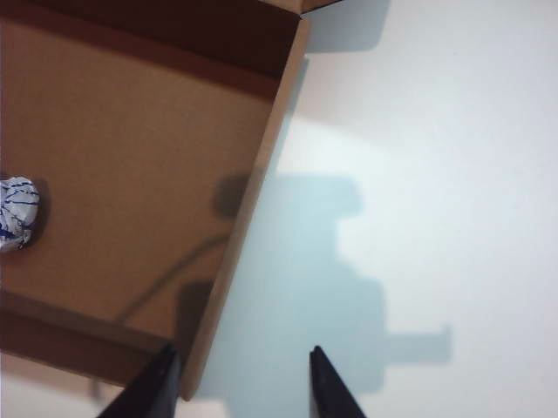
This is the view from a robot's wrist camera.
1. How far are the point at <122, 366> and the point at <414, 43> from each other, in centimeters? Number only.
26.2
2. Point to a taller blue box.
No taller blue box visible.
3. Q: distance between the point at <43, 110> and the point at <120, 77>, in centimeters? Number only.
4.9
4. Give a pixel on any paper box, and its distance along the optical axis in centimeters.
<132, 174>, 23.6 cm
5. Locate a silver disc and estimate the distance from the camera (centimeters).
Not in the image.
